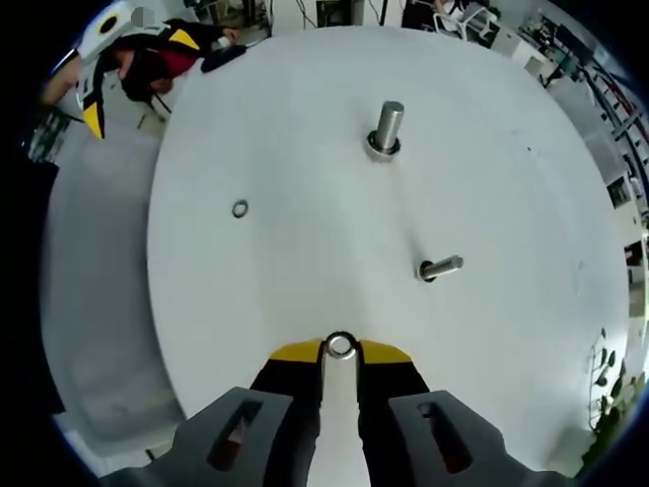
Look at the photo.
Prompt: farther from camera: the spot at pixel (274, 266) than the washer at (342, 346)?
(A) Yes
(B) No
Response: A

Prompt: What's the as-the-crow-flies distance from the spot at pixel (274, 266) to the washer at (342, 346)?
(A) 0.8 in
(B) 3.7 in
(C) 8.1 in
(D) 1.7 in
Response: B

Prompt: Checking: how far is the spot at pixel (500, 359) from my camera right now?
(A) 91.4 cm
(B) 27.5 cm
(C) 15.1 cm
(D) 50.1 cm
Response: C

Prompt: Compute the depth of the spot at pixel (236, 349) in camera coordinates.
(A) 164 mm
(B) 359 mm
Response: A

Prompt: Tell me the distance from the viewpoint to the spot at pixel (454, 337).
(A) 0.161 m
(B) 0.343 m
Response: A

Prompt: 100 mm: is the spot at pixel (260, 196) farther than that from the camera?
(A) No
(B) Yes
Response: B

